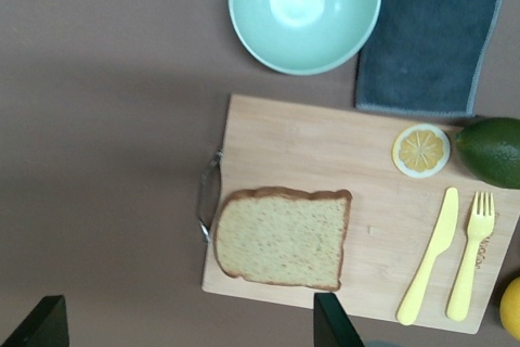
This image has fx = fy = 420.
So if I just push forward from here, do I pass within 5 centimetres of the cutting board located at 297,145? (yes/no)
no

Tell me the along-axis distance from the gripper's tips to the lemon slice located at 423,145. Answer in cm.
approximately 27.3 centimetres

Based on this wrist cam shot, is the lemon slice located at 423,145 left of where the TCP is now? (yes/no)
no

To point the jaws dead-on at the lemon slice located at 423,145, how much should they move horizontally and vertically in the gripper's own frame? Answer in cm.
right: 22.5 centimetres and up: 2.9 centimetres

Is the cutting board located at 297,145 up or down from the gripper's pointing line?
up

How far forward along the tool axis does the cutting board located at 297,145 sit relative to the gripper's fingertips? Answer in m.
approximately 0.287 metres

